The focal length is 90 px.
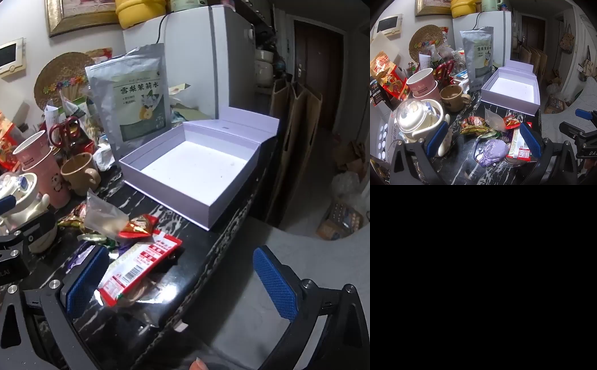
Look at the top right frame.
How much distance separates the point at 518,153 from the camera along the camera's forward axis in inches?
6.28

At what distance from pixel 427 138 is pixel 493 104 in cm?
29.0

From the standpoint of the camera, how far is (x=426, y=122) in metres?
0.128

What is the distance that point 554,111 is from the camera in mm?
979

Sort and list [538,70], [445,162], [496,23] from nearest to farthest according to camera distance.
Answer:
[445,162]
[496,23]
[538,70]

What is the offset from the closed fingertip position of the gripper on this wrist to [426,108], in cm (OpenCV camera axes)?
(-10.6, -1.2, 0.7)

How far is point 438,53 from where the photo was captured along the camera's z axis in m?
0.449

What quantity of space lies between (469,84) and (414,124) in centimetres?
28.6

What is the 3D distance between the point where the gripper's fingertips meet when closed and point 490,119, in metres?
0.081

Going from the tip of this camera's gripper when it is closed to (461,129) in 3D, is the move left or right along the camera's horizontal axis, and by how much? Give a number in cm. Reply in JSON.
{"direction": "left", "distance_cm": 5.7}

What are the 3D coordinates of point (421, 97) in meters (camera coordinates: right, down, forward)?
(-0.160, 0.003, 0.184)

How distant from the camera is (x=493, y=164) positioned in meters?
0.162

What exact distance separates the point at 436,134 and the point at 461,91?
0.246 m

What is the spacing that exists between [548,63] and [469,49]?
3.119 m

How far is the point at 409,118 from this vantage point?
0.358 feet

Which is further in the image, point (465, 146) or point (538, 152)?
point (465, 146)

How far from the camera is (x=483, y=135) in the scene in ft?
0.704

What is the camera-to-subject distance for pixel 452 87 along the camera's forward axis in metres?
0.325

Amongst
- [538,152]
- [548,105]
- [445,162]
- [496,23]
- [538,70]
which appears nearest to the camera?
[538,152]

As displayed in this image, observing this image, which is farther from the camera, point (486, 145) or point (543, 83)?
point (543, 83)

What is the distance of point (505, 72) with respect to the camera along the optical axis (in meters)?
0.462

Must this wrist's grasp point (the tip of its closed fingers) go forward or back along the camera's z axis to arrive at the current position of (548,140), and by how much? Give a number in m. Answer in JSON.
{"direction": "back", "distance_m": 0.073}

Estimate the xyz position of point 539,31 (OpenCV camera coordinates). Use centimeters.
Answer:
(207.1, -238.2, 201.4)

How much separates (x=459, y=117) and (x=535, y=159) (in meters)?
0.286

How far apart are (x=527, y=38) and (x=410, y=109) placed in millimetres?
3653

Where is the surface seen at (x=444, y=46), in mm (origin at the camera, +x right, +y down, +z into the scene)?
(-248, -325, 459)

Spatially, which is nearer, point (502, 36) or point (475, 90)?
point (475, 90)
